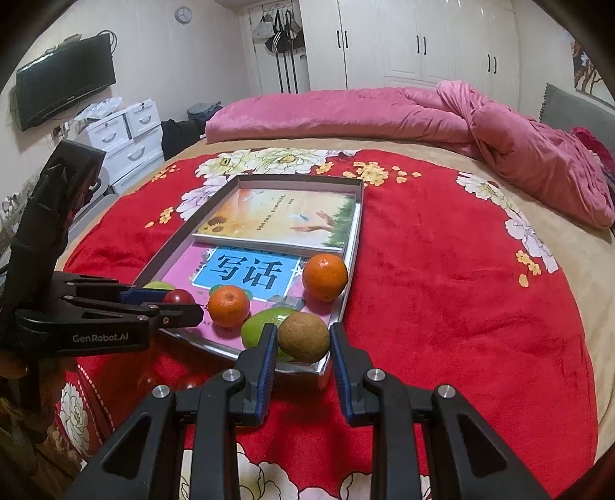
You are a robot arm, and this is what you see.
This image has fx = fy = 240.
If you ran a tape measure from the lens to each object, which of the brown round fruit at 302,334 or the orange at 325,273 would give the smaller reading?
Answer:
the brown round fruit
Which statement about distance from the camera is false: the orange at 325,273 is nearer or the brown round fruit at 302,334 is nearer?
Answer:
the orange is nearer
